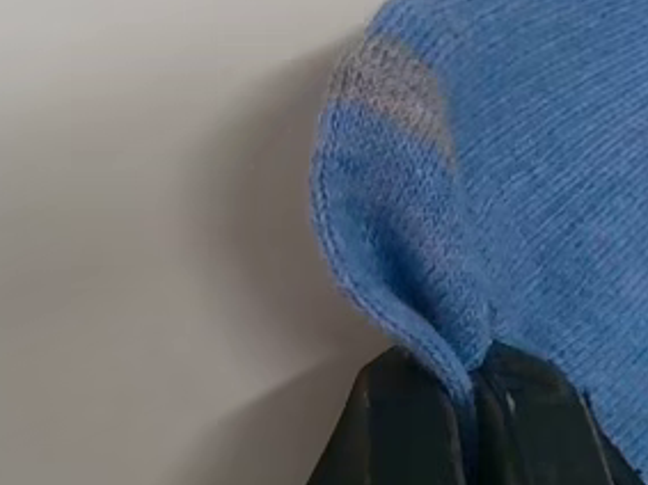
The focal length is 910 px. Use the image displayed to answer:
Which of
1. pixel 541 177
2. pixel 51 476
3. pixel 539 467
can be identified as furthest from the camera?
pixel 541 177

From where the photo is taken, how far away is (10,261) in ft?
0.32

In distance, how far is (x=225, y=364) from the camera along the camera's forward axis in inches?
3.91

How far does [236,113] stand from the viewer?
112mm

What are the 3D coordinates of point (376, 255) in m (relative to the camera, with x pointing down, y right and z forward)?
(0.001, 0.005, 0.091)

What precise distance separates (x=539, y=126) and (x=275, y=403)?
4.8 centimetres

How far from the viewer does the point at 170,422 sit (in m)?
0.10

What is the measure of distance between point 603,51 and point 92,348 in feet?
0.26

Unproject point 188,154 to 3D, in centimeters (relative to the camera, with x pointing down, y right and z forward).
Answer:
(-1.0, -1.6, 10.8)

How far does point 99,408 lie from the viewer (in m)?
0.09

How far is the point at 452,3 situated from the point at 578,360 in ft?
0.15

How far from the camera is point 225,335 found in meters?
0.10

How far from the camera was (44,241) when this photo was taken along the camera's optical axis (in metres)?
0.10

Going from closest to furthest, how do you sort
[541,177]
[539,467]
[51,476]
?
1. [539,467]
2. [51,476]
3. [541,177]

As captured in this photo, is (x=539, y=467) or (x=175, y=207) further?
(x=175, y=207)

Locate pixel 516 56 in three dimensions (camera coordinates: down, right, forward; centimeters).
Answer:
(-2.4, 2.4, 11.4)

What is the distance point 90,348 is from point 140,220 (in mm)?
16

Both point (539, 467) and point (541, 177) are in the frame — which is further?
point (541, 177)

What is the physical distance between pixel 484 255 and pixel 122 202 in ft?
0.13

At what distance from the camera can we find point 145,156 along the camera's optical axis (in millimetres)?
106

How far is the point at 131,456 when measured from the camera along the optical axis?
9.3 cm

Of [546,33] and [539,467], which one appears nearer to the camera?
[539,467]

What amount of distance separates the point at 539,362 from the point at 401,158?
2.5 centimetres
